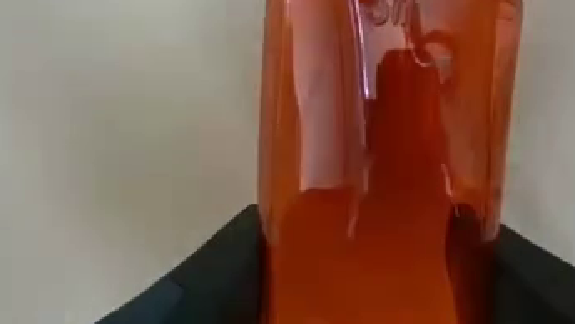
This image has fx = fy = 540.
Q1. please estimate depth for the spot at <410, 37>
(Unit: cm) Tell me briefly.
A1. 7.8 cm.

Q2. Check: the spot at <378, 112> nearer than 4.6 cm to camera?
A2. no

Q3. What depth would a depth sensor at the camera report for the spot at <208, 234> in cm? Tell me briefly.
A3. Roughly 15.2 cm.

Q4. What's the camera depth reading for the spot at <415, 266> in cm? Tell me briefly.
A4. Maybe 8.1 cm.

